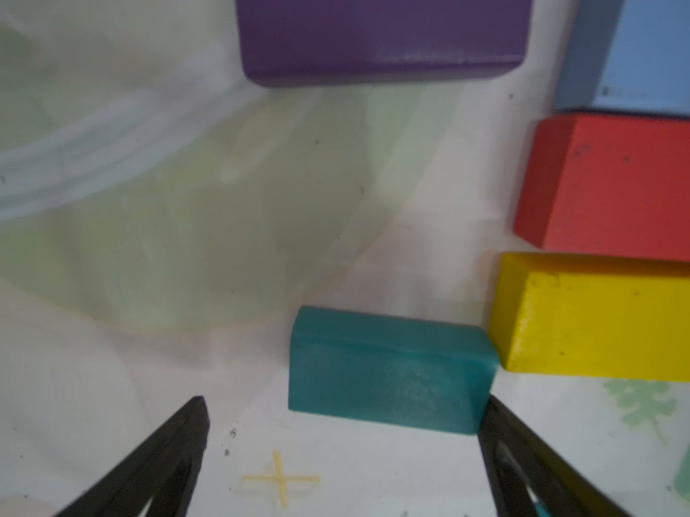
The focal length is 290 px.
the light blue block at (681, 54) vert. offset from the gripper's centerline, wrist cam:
Up 9.5 cm
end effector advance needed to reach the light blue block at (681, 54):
0.7 cm
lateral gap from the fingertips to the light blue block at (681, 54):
Right 6.8 cm
